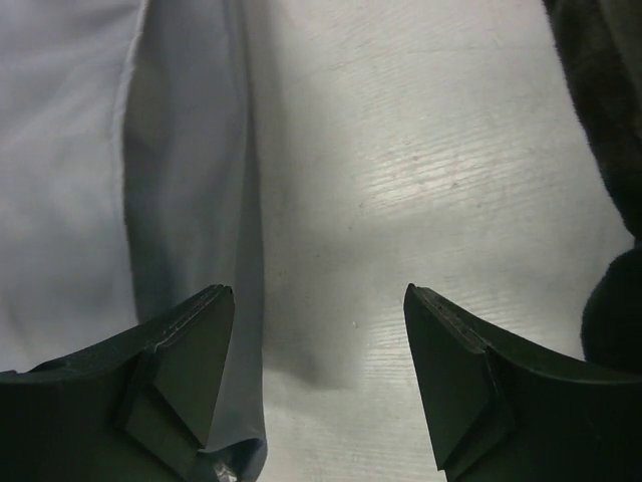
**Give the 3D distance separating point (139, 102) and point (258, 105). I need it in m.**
roughly 0.112 meters

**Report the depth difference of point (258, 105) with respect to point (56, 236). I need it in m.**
roughly 0.118 meters

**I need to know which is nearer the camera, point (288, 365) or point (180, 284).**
point (180, 284)

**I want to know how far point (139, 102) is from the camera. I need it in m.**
roughly 0.204 meters

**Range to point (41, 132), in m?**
roughly 0.183 meters

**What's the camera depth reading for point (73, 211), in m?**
roughly 0.181 meters

